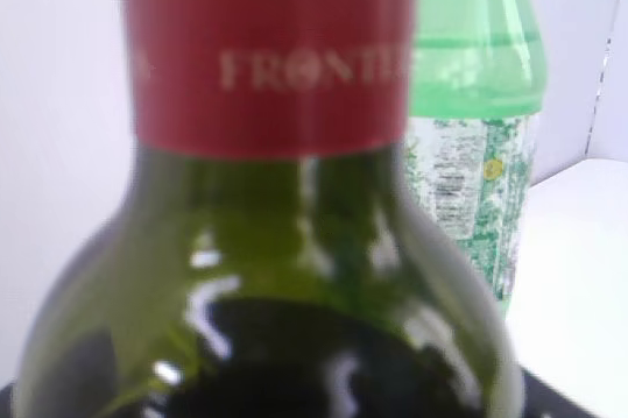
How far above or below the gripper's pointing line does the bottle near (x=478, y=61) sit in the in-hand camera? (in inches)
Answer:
2.2 up
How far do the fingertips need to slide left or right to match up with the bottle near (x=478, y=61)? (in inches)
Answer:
2.2 to the right
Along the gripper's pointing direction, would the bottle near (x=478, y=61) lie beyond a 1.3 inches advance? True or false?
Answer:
true
